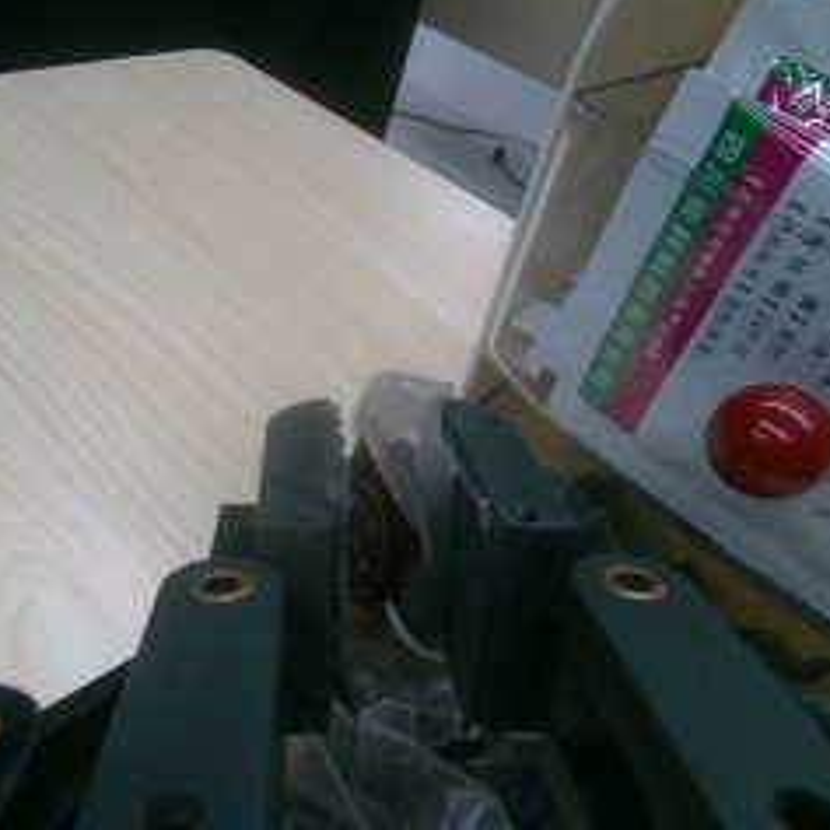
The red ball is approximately 0.017 m in width.
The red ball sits 0.110 m from the camera.
